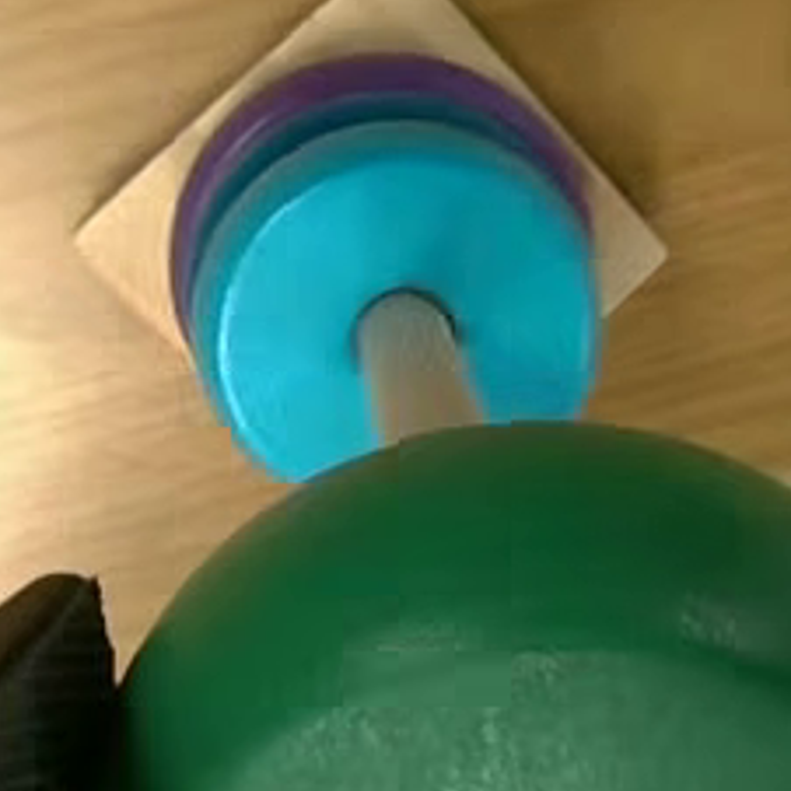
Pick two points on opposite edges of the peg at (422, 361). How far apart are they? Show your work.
Physical span ~ 1.3 cm
Edges: (364, 375), (460, 353)
Span in the image = sqrt((460 - 364)**2 + (375 - 353)**2) = 98 px
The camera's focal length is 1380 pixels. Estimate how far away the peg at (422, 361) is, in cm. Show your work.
Distance from the camera = focal length * physical span / span in the image = 1380 * 1.3 / 98 = 18.3 cm
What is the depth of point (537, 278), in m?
0.22
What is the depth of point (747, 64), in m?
0.29
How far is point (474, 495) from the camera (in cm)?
8.0
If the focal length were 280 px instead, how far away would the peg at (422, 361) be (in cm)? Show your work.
Distance from the camera = focal length * physical span / span in the image = 280 * 1.3 / 98 = 3.7 cm
